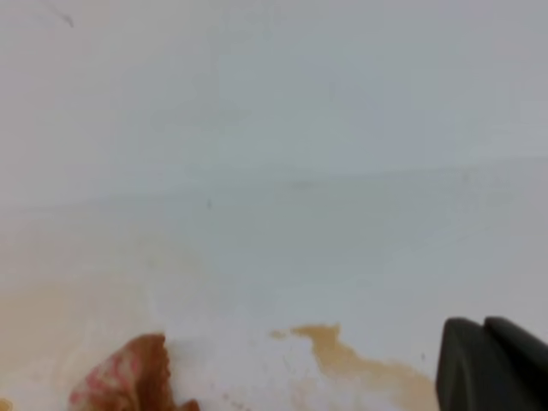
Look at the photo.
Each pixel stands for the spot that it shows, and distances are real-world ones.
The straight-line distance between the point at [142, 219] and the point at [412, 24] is 364 mm.
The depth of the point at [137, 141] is 603 mm.
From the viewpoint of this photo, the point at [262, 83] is 581 mm away.
